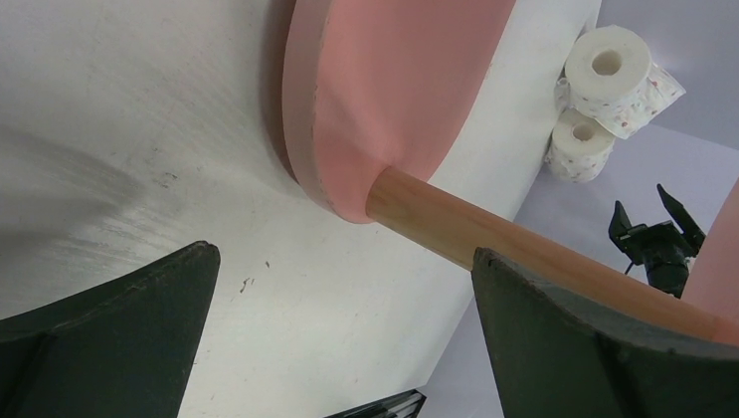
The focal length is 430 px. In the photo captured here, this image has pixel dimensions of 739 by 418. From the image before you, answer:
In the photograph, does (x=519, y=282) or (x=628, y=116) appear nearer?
(x=519, y=282)

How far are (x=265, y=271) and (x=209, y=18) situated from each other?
131 mm

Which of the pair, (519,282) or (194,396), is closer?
(519,282)

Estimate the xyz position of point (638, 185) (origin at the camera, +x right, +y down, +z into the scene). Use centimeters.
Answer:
(55.3, -4.8, 89.3)

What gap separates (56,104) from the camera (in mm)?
111

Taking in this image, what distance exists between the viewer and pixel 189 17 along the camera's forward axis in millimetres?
132

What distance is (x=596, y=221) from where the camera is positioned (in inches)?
35.32

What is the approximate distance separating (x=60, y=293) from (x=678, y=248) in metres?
0.826

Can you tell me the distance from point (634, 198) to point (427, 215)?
0.850 m

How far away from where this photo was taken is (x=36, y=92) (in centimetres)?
10.6

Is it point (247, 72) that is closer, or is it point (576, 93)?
point (247, 72)

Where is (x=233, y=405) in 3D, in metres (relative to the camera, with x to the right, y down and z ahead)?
(-0.083, 0.120, 0.261)

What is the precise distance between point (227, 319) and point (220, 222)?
0.062 m

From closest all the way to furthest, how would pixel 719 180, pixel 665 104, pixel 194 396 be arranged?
pixel 194 396 → pixel 665 104 → pixel 719 180

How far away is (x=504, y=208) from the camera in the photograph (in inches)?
29.95

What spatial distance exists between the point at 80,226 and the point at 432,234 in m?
0.144

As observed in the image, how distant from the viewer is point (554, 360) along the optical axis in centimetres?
8.8

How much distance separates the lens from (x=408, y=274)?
0.442 m

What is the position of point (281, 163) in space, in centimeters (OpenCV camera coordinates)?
(-4.1, -2.1, 20.1)

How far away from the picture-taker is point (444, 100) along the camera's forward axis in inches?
10.12

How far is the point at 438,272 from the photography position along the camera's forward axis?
547mm

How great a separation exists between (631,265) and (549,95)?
0.403 meters

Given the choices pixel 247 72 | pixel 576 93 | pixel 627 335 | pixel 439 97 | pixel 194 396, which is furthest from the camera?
pixel 576 93
